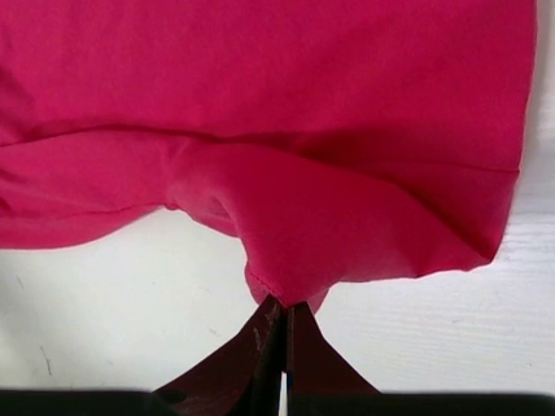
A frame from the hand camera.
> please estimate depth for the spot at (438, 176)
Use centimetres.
roughly 20.9 centimetres
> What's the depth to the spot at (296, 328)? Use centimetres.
roughly 11.1 centimetres
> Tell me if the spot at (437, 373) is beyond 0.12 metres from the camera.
yes
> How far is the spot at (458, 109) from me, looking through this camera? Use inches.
roughly 7.8 inches
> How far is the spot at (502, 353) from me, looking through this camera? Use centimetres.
roughly 22.9 centimetres
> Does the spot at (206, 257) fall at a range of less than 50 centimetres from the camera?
yes
